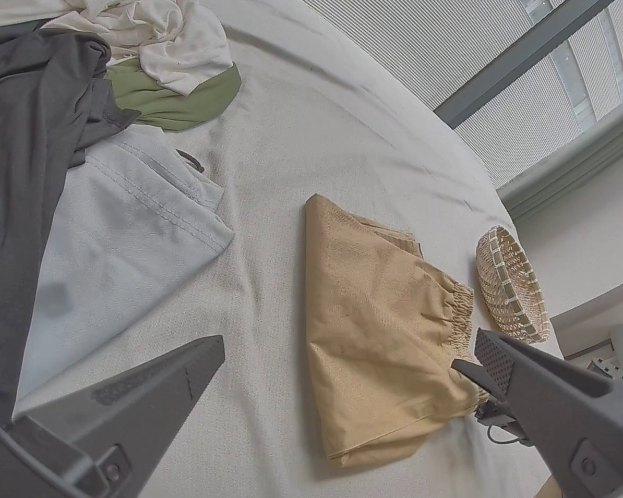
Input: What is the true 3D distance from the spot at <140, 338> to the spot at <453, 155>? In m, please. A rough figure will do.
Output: I get 1.06 m.
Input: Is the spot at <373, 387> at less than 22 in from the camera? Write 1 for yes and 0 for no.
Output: 1
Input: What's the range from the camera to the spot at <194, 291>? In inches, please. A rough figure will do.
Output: Around 8 in.
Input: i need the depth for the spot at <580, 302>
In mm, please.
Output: It's 1273 mm away.
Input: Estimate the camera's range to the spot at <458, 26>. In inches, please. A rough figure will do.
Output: Roughly 34 in.
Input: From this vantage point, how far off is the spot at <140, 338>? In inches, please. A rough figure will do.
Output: About 7 in from the camera.
